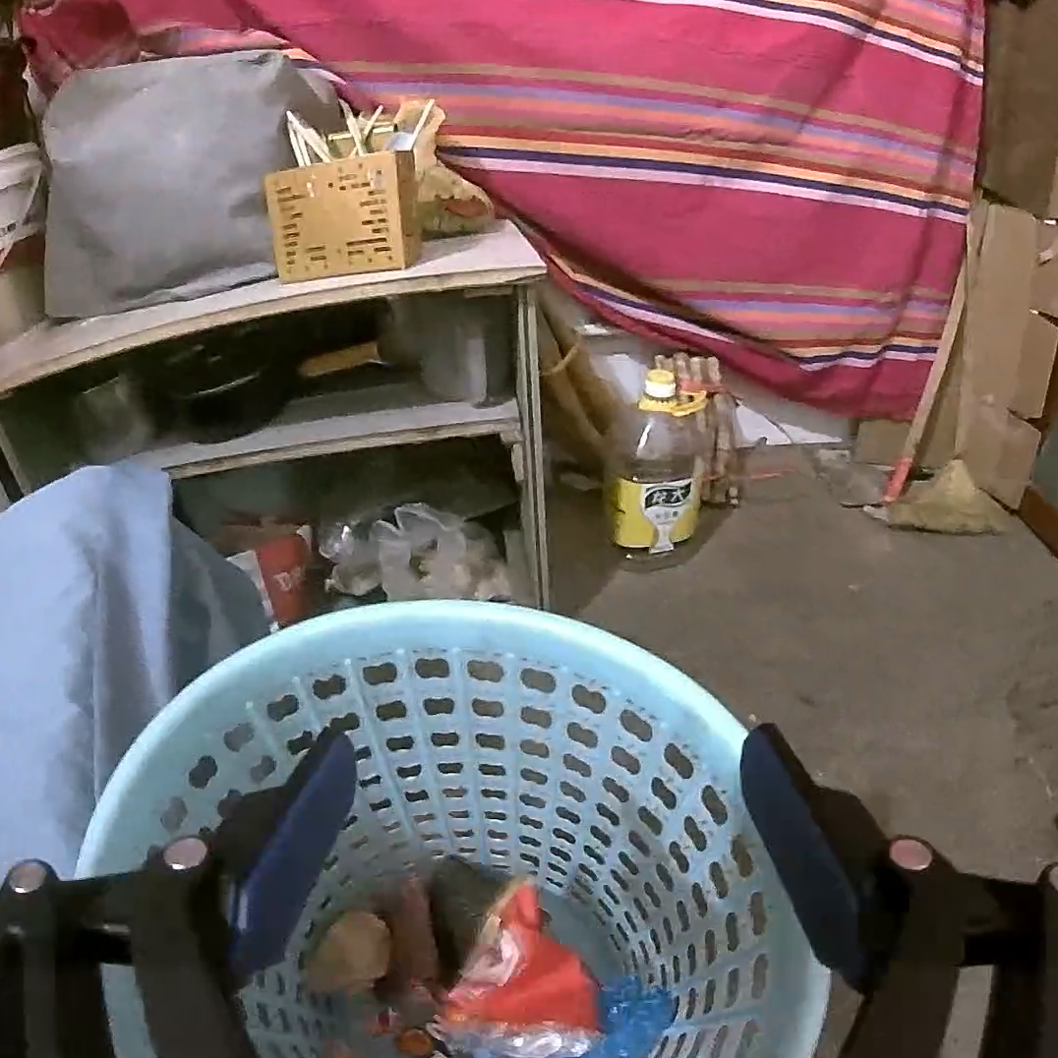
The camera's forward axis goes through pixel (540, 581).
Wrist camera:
1. Give me the signed offset of the oil bottle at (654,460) from the camera along each of the axes x right, y down, z forward, in cm.
17.1, -16.6, 93.0
